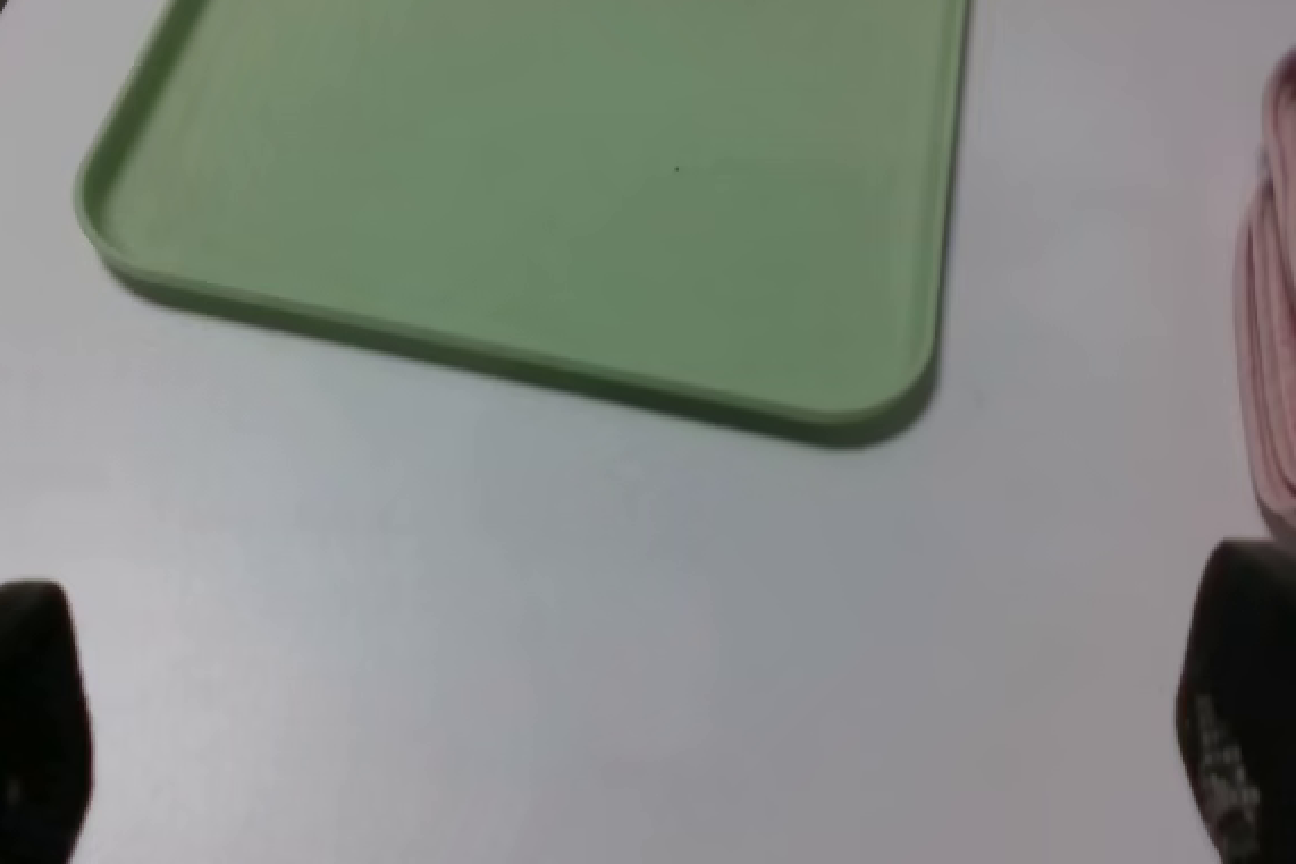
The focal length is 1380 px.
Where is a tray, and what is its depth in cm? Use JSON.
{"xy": [570, 69], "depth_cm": 41.9}
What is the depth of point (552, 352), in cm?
36.6
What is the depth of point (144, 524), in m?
0.341
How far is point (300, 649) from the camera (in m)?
0.325
